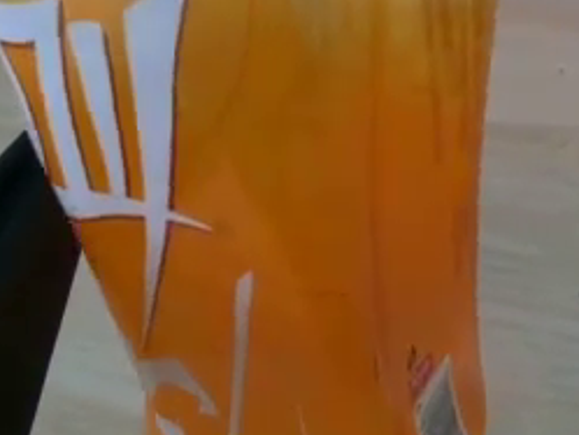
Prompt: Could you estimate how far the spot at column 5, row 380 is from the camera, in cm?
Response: 8.9 cm

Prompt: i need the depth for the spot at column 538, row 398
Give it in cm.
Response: 18.6 cm

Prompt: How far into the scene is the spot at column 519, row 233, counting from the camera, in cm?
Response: 22.7 cm

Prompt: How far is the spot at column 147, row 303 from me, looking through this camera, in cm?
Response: 10.0 cm

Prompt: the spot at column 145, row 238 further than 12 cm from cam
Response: Nope

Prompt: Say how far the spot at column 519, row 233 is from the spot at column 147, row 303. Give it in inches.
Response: 6.0 in

